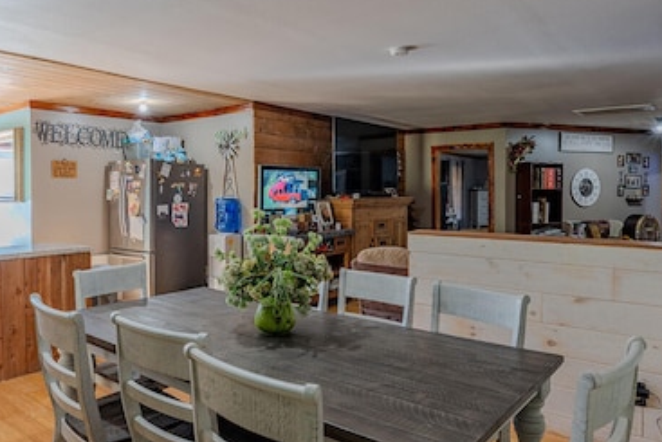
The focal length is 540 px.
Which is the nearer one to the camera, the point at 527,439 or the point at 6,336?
the point at 527,439

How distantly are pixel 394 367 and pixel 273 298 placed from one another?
1.71 ft

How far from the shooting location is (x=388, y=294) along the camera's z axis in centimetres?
260

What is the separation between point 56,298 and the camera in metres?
3.71

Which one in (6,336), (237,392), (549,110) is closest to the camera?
(237,392)

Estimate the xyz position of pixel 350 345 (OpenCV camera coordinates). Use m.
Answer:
(0.07, 0.46, 2.02)

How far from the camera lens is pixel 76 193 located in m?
5.53

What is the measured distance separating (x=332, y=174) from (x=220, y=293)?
4.08m

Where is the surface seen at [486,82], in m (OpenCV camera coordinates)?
(1.33, -1.21, 4.78)

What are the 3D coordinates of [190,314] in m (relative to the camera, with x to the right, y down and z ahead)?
(-0.63, 0.42, 2.38)

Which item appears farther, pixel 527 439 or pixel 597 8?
pixel 597 8

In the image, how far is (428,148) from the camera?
8.31 metres

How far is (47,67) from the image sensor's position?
372 centimetres

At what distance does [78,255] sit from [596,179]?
7.97m

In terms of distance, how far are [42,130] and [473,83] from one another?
419 centimetres

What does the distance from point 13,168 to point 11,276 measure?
7.50 ft

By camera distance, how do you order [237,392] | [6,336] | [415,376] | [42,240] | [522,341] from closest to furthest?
[237,392] → [415,376] → [522,341] → [6,336] → [42,240]

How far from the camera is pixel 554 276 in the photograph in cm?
299

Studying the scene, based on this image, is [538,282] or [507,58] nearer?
[538,282]

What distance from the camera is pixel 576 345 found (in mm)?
2955

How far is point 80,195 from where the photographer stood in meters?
5.57

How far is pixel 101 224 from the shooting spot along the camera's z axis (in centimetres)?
582

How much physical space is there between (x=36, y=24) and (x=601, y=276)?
3253 millimetres
